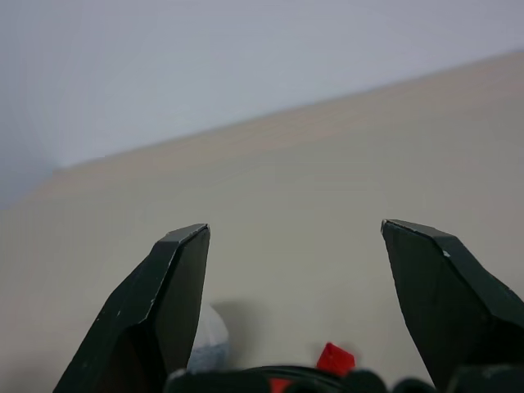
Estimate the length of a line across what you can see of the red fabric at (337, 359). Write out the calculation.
Real span ~ 1.4 cm
Endpoints: (331, 372), (343, 349)
Apparent span = sqrt((343 - 331)**2 + (372 - 349)**2) = 26 px
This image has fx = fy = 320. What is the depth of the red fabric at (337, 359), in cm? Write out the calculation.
Distance = focal length * real span / apparent span = 320 * 1.4 / 26 = 17.2 cm
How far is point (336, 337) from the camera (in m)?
0.211
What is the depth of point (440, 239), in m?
0.076
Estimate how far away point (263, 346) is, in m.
0.224
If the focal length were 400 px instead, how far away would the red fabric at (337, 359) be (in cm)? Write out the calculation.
Distance = focal length * real span / apparent span = 400 * 1.4 / 26 = 21.5 cm
